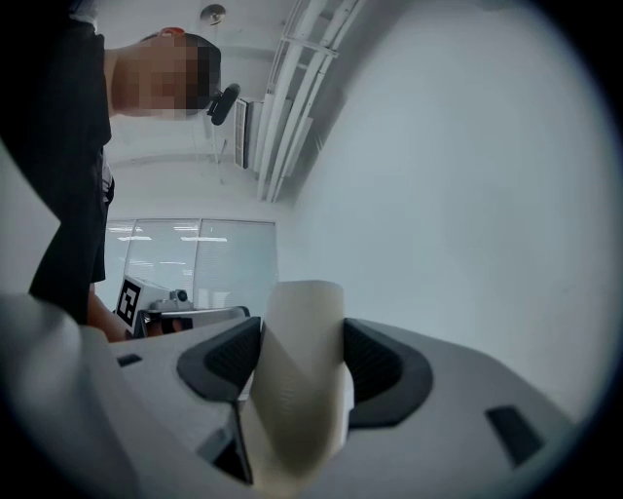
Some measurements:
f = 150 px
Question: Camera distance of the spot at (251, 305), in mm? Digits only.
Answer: 1662

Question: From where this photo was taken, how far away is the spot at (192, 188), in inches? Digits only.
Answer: 70.1

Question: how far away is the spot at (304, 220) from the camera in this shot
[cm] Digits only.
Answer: 180.4

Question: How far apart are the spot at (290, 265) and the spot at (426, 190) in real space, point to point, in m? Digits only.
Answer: 1.749

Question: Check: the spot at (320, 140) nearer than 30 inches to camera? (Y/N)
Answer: N

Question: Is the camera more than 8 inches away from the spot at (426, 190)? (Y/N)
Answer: Y

